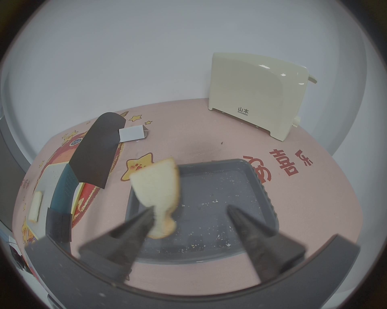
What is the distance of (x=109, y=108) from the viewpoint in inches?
12.96

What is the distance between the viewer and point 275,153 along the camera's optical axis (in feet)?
0.55

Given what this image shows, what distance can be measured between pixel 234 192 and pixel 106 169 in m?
0.19

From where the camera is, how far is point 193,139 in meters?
0.20

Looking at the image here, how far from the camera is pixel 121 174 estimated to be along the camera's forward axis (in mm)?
143

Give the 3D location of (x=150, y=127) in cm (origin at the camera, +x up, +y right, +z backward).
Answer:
(6.4, -10.4, -23.5)

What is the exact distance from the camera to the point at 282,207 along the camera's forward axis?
0.10 metres

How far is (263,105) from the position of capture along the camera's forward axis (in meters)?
0.18

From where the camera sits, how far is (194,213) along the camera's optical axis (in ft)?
0.34

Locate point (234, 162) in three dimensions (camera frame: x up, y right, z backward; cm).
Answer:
(-1.2, 5.8, -14.4)

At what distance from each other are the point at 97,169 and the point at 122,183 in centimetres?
4.3

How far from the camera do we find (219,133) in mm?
212

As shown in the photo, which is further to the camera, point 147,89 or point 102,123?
point 147,89

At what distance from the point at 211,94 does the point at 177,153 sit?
0.20m

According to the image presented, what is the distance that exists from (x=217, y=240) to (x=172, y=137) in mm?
182

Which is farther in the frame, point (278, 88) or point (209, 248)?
point (278, 88)

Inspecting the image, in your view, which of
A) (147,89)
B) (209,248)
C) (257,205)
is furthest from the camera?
(147,89)
